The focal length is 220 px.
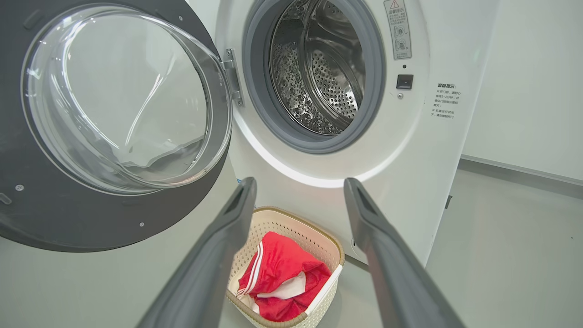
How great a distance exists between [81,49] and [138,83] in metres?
0.076

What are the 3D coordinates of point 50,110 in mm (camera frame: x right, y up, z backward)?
(-303, 90, -269)

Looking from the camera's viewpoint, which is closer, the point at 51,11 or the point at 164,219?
the point at 51,11

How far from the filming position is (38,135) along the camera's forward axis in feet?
0.863

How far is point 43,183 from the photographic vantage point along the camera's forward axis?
0.269 meters

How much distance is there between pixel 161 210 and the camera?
41.6 cm

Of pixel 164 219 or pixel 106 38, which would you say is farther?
pixel 164 219

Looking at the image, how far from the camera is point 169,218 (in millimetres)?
432

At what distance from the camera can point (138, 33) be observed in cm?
33.4

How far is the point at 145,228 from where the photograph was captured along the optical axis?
1.295 feet

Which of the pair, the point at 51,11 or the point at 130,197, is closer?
the point at 51,11

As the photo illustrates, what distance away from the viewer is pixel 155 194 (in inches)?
15.87

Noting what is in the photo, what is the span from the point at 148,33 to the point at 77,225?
1.010 feet

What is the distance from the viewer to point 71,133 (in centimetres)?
29.0

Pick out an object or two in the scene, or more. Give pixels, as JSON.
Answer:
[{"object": "steel drum", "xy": [319, 77]}, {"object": "pale wall", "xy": [524, 91]}]

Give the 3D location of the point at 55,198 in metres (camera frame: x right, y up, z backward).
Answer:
(-0.307, -0.022, -0.280)

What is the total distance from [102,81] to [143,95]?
0.055 meters

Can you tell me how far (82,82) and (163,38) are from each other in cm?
14.2
